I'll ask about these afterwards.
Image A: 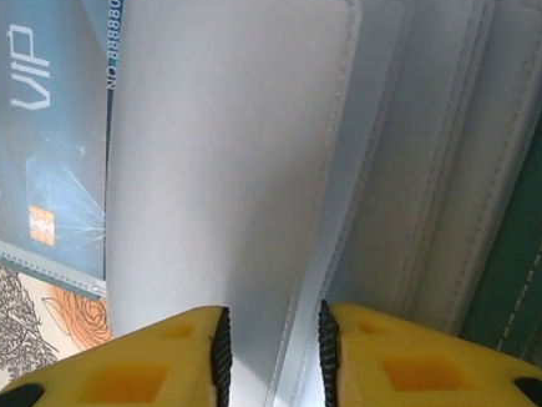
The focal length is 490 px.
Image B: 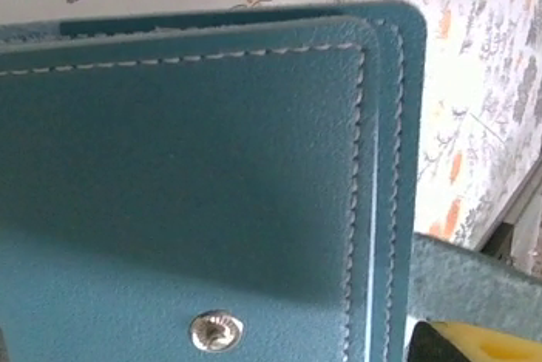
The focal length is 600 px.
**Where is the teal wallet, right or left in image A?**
right

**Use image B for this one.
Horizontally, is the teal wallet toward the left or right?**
left

